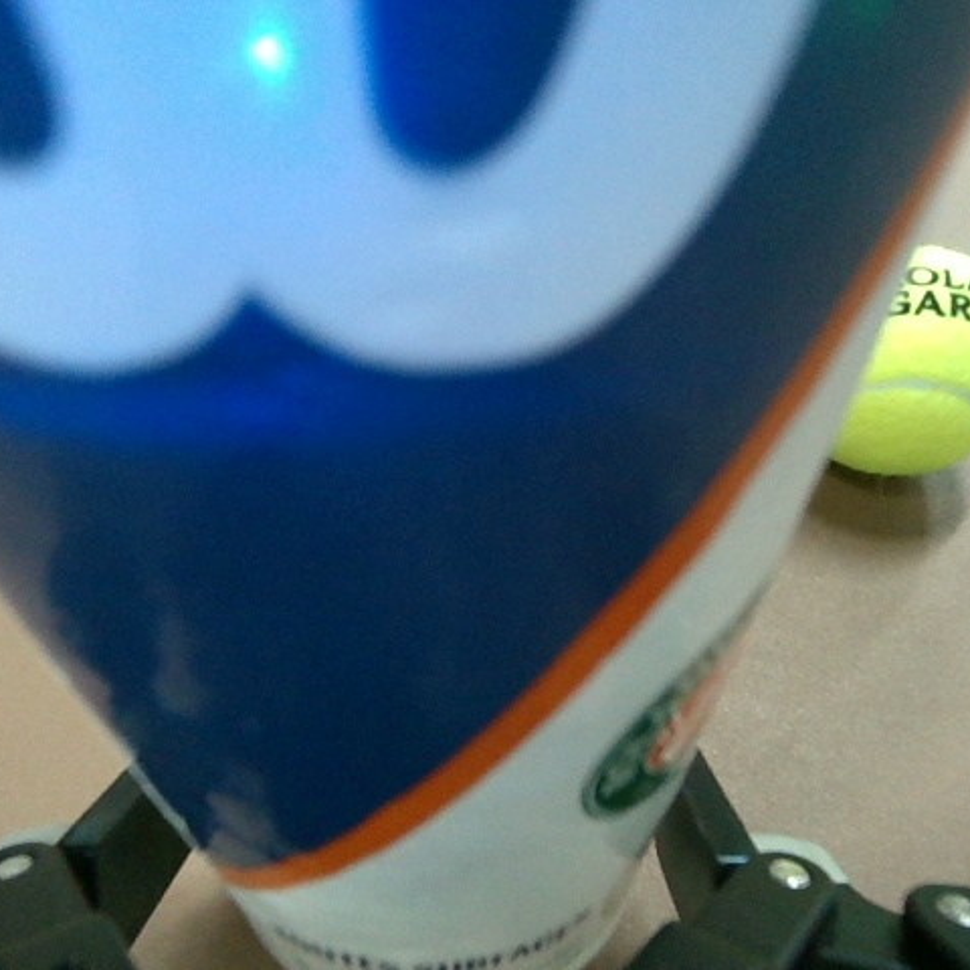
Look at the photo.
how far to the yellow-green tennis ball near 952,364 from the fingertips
Around 17.1 centimeters
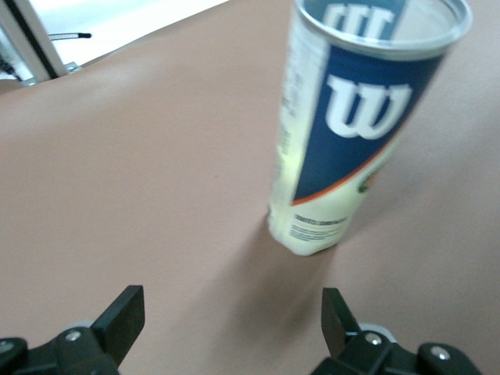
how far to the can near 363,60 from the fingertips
Around 13.4 centimeters
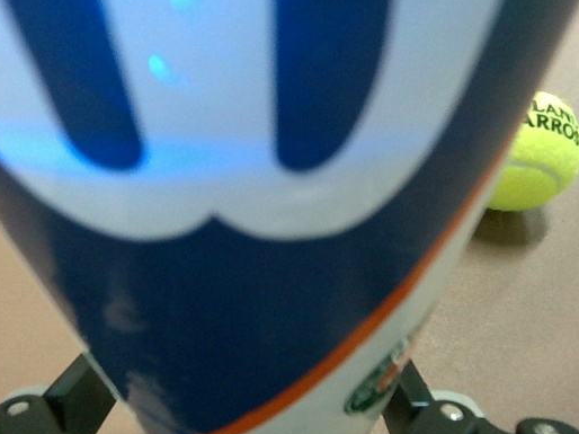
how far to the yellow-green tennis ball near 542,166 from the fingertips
Around 16.7 centimeters
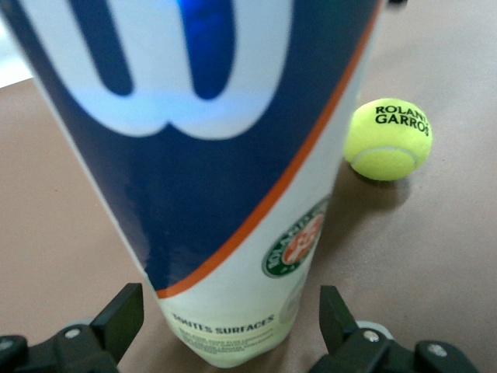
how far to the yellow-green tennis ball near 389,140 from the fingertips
Around 16.0 centimeters
